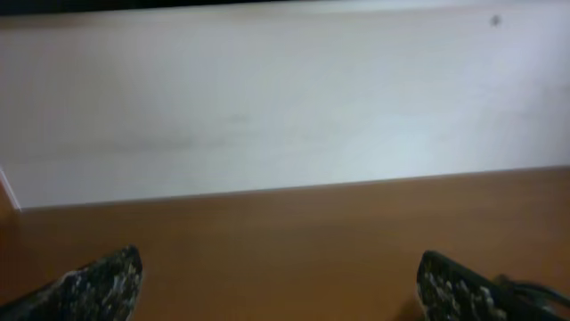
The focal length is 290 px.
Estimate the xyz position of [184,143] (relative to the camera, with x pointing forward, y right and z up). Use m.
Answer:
(0.615, -0.214, 0.038)

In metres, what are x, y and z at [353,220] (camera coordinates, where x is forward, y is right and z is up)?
(0.533, 0.124, -0.110)

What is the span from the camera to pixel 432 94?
24.35 inches

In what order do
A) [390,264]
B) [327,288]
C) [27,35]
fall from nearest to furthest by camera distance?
1. [327,288]
2. [390,264]
3. [27,35]

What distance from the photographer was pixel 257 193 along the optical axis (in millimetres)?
658

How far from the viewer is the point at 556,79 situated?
2.058 ft

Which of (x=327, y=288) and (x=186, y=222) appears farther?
(x=186, y=222)

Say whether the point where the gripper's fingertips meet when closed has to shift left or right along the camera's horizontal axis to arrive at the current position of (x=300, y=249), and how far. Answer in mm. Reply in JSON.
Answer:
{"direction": "right", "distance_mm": 25}

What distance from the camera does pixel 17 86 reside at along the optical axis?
1.798 ft

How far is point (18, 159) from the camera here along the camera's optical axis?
59.9 centimetres

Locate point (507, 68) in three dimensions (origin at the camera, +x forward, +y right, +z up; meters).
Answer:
(0.610, 0.473, 0.198)

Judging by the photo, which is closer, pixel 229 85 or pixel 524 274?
pixel 524 274

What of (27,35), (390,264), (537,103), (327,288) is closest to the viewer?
(327,288)

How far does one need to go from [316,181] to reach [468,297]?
1.973ft

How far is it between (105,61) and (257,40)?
0.293 m

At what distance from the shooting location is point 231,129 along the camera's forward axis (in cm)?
61.3

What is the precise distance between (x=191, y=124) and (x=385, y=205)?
42.7 cm

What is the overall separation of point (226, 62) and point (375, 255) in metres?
0.438

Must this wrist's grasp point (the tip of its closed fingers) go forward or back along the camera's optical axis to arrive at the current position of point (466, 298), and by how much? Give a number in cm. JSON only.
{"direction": "back", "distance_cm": 2.3}

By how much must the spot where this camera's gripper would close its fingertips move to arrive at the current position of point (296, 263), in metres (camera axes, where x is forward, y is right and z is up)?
(0.338, 0.017, -0.120)

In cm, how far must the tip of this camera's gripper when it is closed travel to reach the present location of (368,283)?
34.1

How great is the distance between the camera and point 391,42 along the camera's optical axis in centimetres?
57.3

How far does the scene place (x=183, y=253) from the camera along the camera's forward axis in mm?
467

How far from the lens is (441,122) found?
0.643 meters

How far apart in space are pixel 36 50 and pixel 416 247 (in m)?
0.751

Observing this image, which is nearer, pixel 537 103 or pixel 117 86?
pixel 117 86

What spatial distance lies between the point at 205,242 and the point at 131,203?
25.4 centimetres
